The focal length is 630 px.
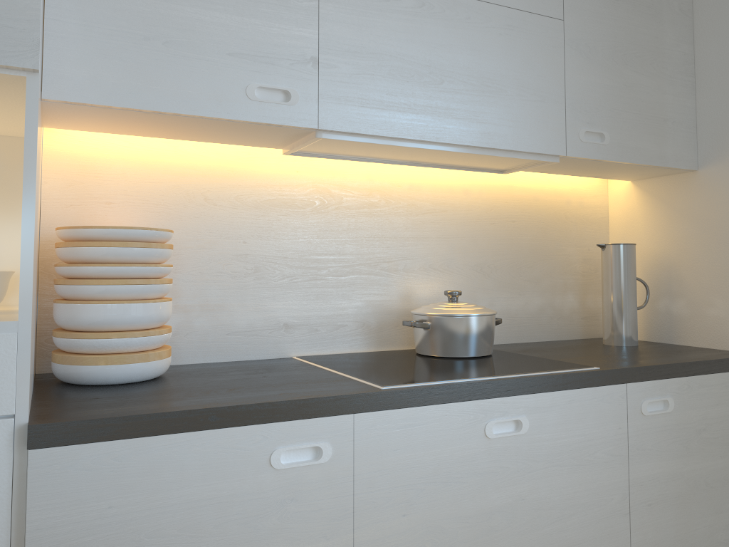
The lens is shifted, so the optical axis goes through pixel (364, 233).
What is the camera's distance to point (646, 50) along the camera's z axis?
207 centimetres

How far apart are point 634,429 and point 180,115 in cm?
140

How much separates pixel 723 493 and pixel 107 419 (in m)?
1.70

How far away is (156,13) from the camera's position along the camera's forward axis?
137 cm

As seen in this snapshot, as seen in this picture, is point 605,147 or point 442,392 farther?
point 605,147

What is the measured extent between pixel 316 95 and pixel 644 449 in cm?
127

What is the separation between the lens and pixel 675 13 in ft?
7.05

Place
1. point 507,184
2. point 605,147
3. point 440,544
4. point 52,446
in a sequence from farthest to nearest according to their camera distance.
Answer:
point 507,184 → point 605,147 → point 440,544 → point 52,446

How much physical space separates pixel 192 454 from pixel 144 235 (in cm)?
53

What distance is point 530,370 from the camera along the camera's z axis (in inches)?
63.4

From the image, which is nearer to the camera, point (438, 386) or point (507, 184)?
point (438, 386)

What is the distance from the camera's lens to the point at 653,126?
207 centimetres

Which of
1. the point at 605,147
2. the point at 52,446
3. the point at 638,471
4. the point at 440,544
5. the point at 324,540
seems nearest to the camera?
the point at 52,446

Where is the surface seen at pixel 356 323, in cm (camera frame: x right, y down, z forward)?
(-3, 28, 198)

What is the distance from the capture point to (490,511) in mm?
1452

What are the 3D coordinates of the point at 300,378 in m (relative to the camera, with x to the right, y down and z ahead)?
(-0.15, 0.35, 1.51)

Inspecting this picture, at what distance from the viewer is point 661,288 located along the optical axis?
2270 mm

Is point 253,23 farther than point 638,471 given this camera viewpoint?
No

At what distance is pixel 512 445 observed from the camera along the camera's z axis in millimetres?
1490

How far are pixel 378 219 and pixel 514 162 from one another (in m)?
0.46

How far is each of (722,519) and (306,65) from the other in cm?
172

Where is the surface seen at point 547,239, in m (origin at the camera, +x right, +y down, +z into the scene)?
(0.68, 0.02, 2.34)

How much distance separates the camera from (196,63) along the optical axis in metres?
1.40
